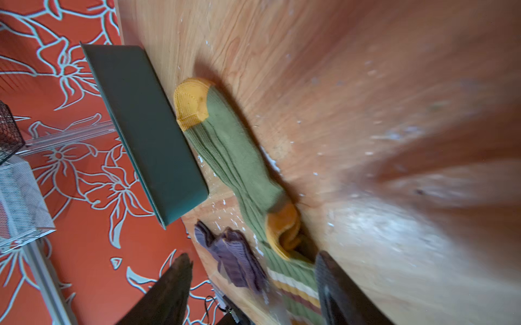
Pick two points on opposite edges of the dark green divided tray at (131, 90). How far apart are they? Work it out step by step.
Physical size ≈ 27.9 cm
Edges: (110, 45), (186, 212)
Size in the image = √((186 - 110)² + (212 - 45)²) = 183 px
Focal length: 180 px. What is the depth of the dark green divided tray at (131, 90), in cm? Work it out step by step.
Depth = focal length · physical size / size in the image = 180 · 27.9 / 183 = 27.4 cm
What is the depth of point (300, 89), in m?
0.110
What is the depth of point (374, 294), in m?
0.120
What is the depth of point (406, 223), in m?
0.090
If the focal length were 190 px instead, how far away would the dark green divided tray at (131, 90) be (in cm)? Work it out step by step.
Depth = focal length · physical size / size in the image = 190 · 27.9 / 183 = 29.0 cm
